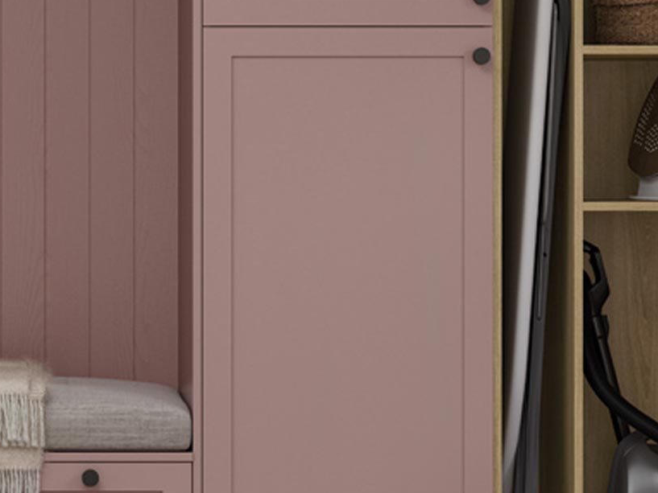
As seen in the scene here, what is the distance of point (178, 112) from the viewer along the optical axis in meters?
3.85

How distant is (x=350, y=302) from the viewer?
10.9 feet

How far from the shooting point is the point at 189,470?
3309 millimetres

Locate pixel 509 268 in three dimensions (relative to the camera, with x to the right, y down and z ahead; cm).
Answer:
(38, 5, 342)

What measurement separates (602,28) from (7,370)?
58.3 inches

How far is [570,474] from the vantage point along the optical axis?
3.43m

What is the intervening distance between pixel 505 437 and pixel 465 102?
70cm

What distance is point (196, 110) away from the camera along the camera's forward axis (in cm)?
329

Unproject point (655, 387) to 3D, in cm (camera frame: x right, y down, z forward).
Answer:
(76, 33, 378)

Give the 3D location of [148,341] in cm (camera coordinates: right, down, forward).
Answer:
(-43, 23, 387)

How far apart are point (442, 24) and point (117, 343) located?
1149mm

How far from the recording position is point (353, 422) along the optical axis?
331cm

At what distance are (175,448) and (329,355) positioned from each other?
1.21ft

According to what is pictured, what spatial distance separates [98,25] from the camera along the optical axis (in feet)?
12.6

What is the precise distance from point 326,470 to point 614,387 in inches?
26.2

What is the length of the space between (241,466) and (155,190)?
0.83 metres

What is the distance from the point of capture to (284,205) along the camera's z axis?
3.31m

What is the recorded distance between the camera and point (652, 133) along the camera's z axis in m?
3.52
